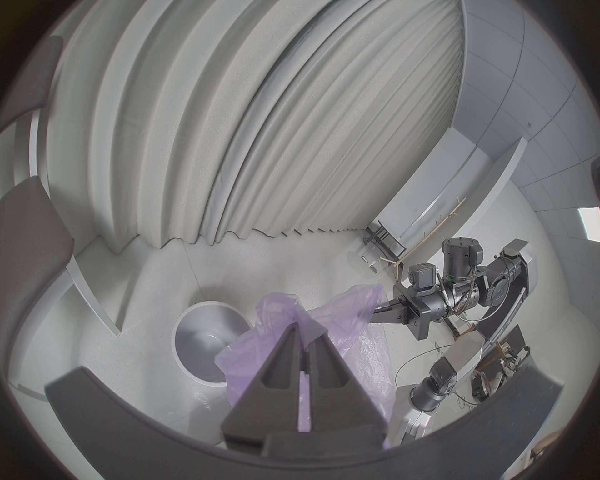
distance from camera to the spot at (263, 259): 1019 millimetres
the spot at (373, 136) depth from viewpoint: 1026 millimetres
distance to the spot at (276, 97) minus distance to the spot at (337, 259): -1163 millimetres
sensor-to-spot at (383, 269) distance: 2251 millimetres
